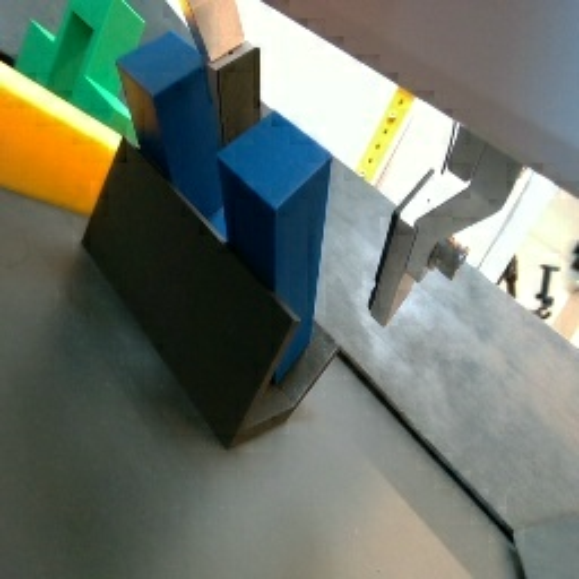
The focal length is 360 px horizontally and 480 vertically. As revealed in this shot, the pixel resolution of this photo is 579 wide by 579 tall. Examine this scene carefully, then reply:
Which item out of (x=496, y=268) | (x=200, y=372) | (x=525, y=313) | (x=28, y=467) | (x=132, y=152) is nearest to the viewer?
(x=28, y=467)

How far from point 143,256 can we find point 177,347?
3.8 centimetres

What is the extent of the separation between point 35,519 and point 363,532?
0.129 metres

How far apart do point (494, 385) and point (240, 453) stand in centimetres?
30.8

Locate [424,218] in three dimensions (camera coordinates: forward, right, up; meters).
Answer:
(0.098, 0.039, 0.015)

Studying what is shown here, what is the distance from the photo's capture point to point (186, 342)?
0.152 m

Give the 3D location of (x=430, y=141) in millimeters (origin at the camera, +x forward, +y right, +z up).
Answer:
(543, 229, 174)

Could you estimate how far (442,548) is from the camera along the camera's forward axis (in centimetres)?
19.8

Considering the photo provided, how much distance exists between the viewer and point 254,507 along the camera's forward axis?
0.416 feet

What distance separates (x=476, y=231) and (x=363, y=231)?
0.185 metres

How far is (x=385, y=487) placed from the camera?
209 mm

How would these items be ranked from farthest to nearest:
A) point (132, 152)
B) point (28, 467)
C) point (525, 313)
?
point (525, 313)
point (132, 152)
point (28, 467)

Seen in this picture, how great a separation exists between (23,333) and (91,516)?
5.7 centimetres

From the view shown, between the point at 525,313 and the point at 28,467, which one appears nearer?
the point at 28,467

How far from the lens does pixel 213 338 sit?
0.479 ft

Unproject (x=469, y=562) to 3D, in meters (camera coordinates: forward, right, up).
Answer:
(0.208, 0.111, -0.120)

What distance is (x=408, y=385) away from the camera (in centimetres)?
34.3

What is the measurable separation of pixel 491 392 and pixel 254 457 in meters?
0.296

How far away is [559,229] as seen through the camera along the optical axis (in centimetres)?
410.7

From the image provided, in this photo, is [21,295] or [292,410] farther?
[292,410]

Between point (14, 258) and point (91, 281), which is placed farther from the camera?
point (91, 281)

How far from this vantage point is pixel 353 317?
1.238ft

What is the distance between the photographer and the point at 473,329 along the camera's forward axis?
0.382m
